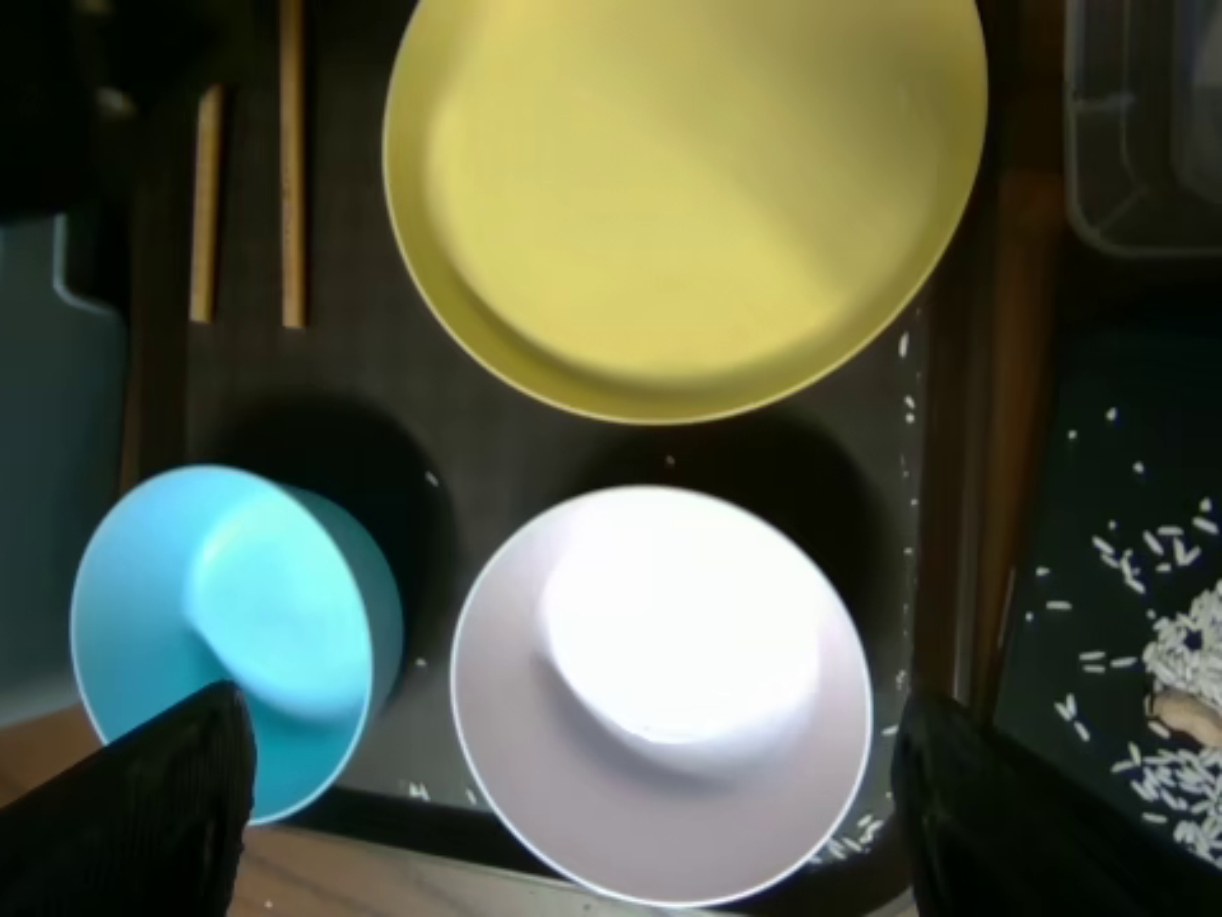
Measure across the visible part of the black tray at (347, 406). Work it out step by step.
Real size ~ 26.8 cm
Edges: (187, 434), (919, 473)
Size in the image = sqrt((919 - 187)**2 + (473 - 434)**2) = 733 px
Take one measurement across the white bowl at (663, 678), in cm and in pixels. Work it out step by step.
Real size ~ 12.1 cm
Edges: (508, 543), (814, 849)
Size in the image = sqrt((814 - 508)**2 + (849 - 543)**2) = 433 px
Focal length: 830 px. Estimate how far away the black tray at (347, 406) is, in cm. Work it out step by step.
Depth = focal length * real size / size in the image = 830 * 26.8 / 733 = 30.3 cm
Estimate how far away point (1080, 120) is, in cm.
23.7
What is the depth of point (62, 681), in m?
0.325
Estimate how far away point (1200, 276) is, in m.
0.231
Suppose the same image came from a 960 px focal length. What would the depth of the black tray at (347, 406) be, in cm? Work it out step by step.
Depth = focal length * real size / size in the image = 960 * 26.8 / 733 = 35.1 cm
